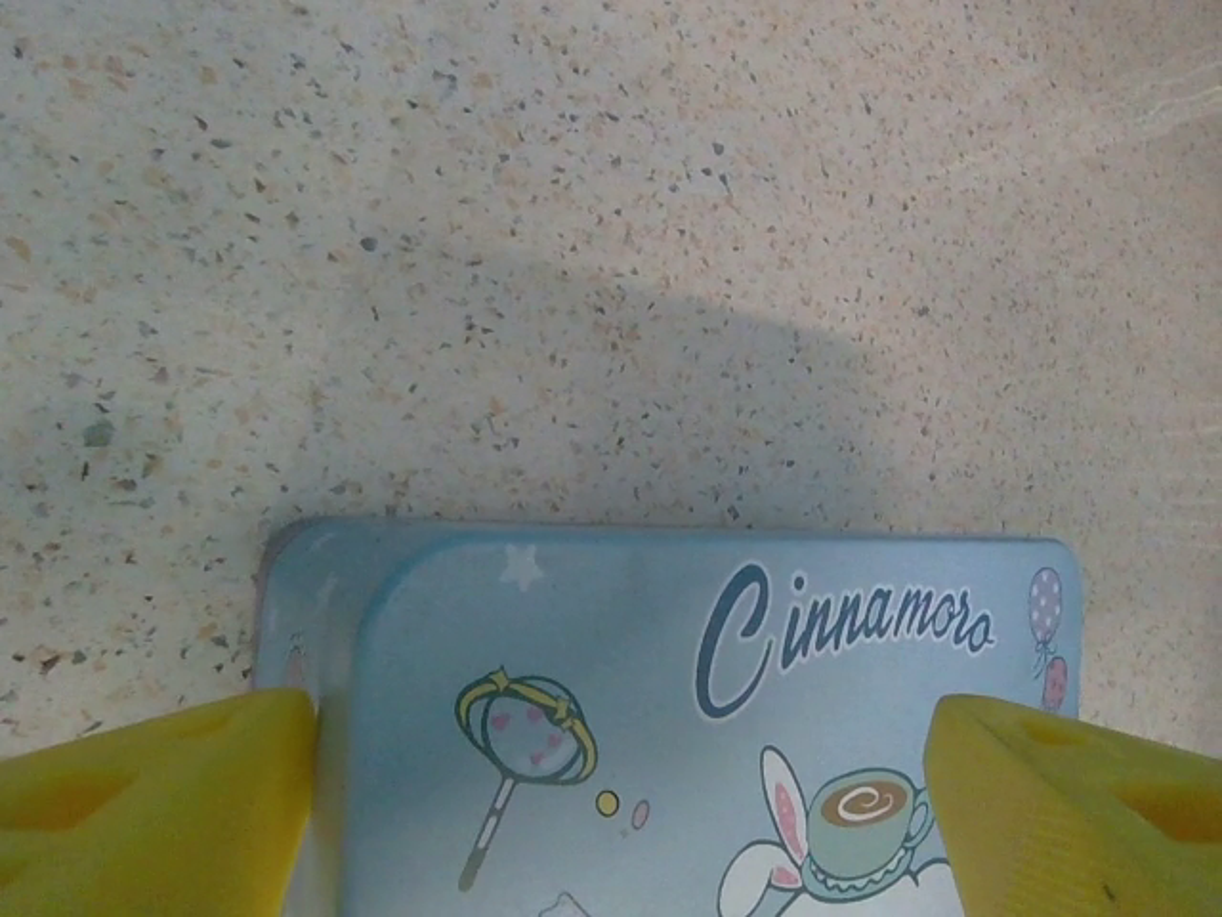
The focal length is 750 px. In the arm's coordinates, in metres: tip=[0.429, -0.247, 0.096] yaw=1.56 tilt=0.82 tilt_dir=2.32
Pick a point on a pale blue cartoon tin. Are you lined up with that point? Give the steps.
Pale blue cartoon tin: at (583, 721)
Spot straight below the gripper: (594, 719)
Error right in the image ≈ -0.002 m
Error up in the image ≈ 0.000 m
Image right, in the arm's axes = (cos(yaw), sin(yaw)) = (cos(1.56), sin(1.56)) = (0.011, 1.000)
Image up, in the arm's axes = (-sin(yaw), cos(yaw)) = (-1.000, 0.011)
Move = error right × image right + error up × image up = -0.002 × (0.011, 1.000) + 0.000 × (-1.000, 0.011) = (0.000, -0.002) m
New position = tip + move = (0.429, -0.247) + (0.000, -0.002) = (0.429, -0.249) m
Length of the move = √(0.000² + (-0.002)²) = 0.002 m
Lined up (within 0.02 m)? 0.002 < 0.02, so yes
